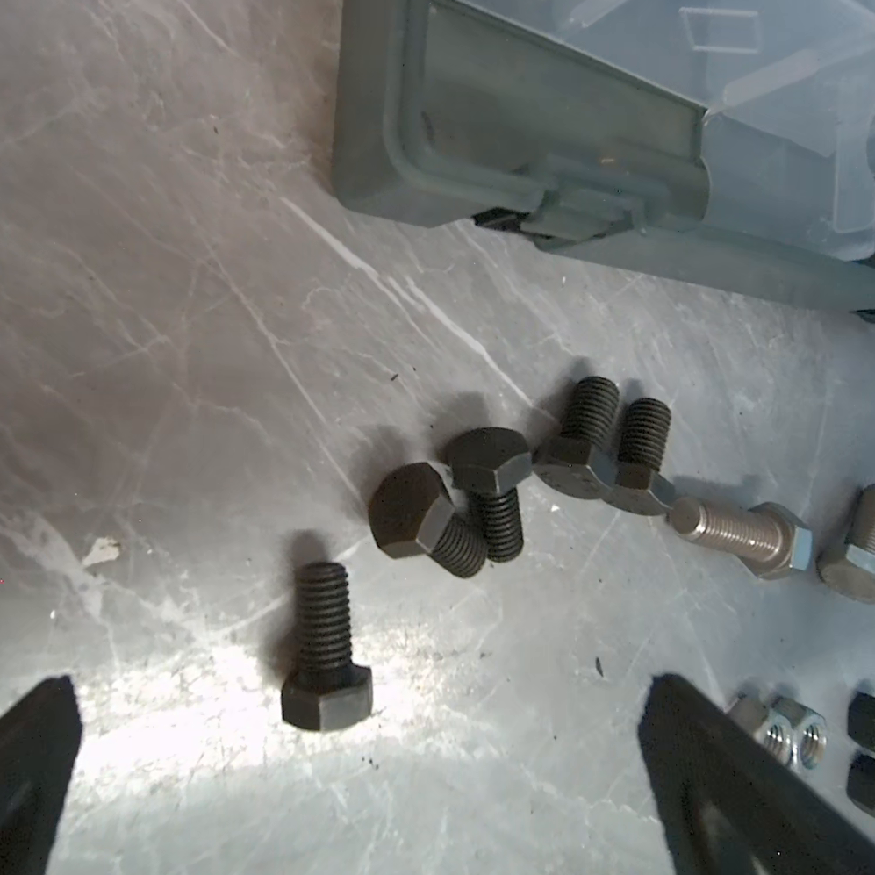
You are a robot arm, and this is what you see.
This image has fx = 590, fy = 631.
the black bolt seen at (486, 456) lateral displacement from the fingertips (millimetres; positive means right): 35
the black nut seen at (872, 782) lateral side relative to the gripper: right
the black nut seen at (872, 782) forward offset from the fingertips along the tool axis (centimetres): 9.7
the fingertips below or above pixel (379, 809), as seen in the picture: above
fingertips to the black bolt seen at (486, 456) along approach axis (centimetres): 7.4
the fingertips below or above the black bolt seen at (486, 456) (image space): below
